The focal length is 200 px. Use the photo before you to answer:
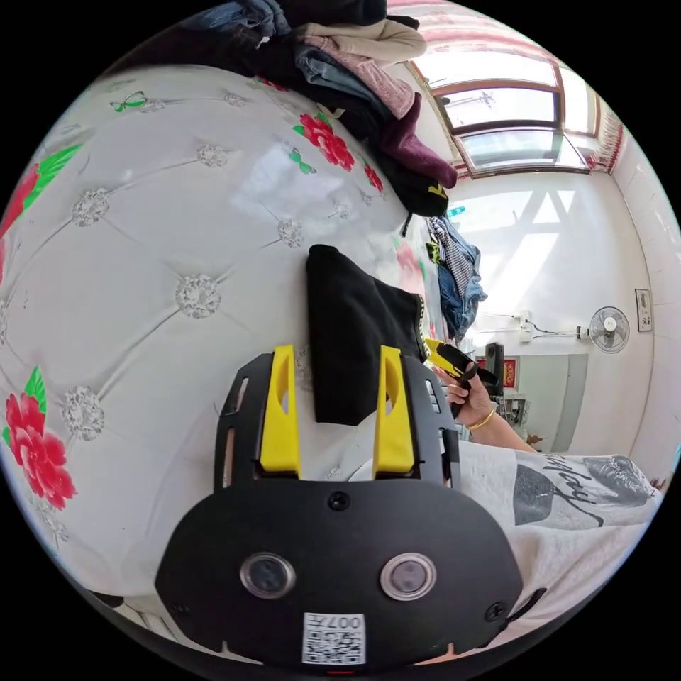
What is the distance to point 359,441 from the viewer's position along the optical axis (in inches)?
12.77

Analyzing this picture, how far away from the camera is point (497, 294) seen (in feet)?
7.38

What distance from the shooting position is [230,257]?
182 millimetres

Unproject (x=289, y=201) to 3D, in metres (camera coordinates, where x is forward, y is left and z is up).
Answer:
(0.246, 0.079, 0.214)

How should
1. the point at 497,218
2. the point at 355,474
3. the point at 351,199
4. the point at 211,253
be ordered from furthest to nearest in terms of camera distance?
the point at 497,218 → the point at 351,199 → the point at 355,474 → the point at 211,253

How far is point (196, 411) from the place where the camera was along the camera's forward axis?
146 millimetres

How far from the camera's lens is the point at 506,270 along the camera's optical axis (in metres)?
2.09

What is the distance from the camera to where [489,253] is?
2187mm

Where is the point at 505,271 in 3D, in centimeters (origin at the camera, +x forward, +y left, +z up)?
(209.6, -226.9, 102.2)

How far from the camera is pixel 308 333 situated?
0.26 metres

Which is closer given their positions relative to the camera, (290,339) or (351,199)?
(290,339)

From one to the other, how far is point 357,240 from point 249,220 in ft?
0.80

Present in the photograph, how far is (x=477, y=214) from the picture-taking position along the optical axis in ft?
7.02

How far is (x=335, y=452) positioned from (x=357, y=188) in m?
0.58

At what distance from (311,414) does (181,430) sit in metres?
0.16

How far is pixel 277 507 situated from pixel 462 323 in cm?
138.0

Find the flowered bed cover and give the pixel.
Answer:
(163,234)

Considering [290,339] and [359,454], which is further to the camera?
[359,454]
